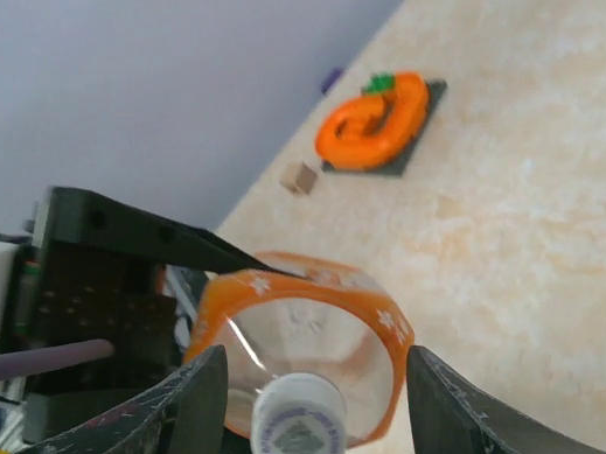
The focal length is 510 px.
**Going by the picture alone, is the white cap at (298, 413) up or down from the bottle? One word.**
down

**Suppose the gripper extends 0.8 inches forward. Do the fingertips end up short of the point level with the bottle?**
yes

